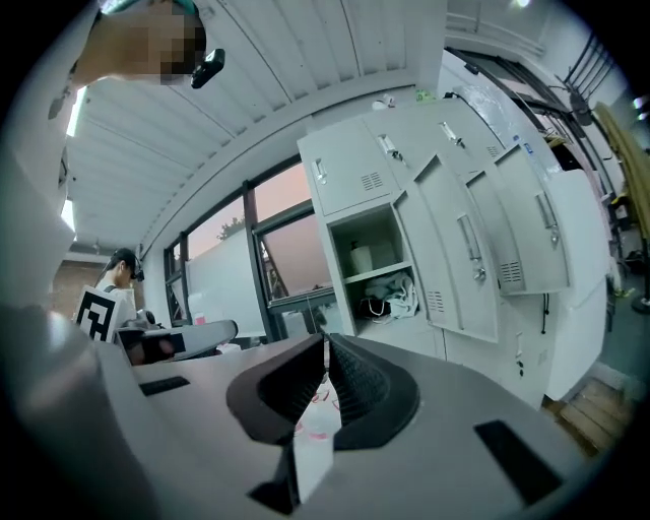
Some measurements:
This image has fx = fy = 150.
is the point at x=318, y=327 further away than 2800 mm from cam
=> no
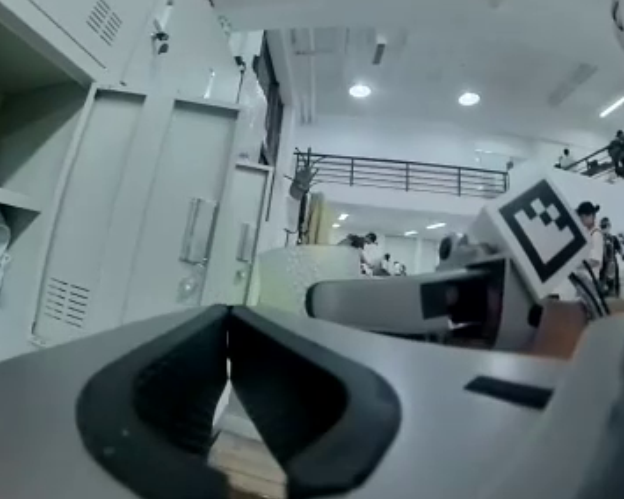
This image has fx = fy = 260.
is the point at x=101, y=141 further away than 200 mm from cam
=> yes
